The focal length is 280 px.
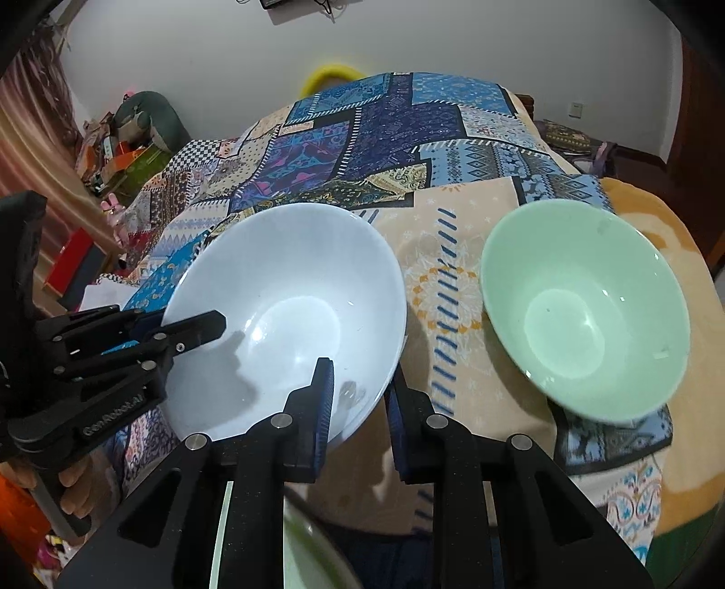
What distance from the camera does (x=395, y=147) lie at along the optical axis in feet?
1.178

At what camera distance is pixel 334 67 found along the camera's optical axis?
0.965 metres

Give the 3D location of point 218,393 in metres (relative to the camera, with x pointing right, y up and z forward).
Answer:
(-0.079, -0.054, 0.144)

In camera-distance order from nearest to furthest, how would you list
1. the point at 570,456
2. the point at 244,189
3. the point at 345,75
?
the point at 570,456, the point at 244,189, the point at 345,75

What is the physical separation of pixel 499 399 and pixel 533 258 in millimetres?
90

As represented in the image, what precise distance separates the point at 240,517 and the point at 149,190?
1.054 meters

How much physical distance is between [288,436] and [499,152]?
1.203ft

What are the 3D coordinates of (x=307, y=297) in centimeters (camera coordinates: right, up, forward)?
(-3.0, 0.2, 17.8)

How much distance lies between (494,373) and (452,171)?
0.245m

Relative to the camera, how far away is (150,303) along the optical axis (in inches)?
10.97

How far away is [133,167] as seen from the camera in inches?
38.96

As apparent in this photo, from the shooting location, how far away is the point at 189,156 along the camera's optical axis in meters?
0.718

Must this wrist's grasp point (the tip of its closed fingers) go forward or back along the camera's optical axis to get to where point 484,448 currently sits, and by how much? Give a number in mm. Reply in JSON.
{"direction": "back", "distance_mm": 62}

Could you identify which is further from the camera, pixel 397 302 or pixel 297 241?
pixel 297 241

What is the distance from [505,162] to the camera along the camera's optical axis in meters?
0.269

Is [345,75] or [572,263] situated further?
[345,75]

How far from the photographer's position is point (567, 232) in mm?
143

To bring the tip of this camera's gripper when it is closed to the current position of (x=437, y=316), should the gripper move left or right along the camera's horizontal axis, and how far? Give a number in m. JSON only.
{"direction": "right", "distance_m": 0.050}

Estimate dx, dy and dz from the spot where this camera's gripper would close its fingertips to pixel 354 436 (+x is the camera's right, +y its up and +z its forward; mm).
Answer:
(-1, -36, 7)

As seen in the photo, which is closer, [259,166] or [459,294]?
[459,294]

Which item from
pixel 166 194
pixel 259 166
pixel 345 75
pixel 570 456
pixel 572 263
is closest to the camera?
pixel 570 456

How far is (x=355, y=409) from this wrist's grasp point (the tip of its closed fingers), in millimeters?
25

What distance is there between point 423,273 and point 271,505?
166 millimetres

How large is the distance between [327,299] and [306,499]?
0.118 m

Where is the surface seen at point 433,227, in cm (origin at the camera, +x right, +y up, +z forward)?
(5.8, 5.4, 19.5)

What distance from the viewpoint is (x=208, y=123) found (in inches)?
47.48

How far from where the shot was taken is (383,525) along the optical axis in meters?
0.101
